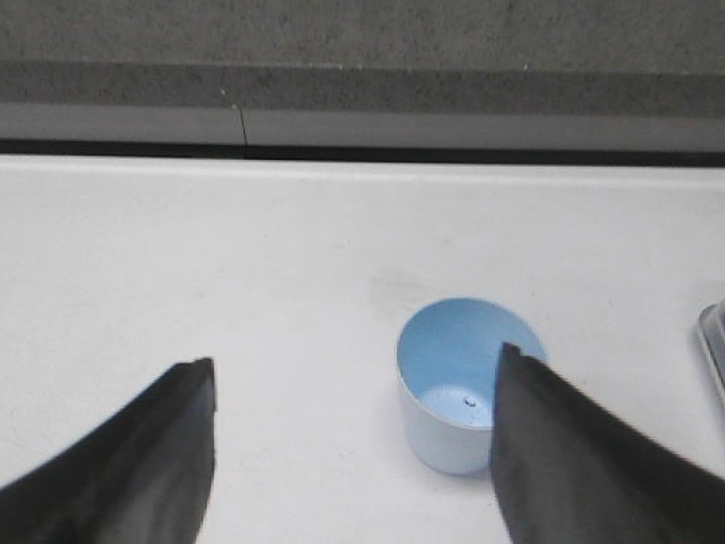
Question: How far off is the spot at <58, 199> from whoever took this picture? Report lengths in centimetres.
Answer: 50.3

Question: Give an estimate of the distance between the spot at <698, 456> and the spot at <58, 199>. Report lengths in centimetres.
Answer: 46.9

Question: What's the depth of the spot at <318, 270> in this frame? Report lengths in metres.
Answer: 0.467

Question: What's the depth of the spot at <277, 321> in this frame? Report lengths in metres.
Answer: 0.439

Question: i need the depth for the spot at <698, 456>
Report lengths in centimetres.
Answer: 38.7

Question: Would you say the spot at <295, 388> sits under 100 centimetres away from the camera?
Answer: Yep.

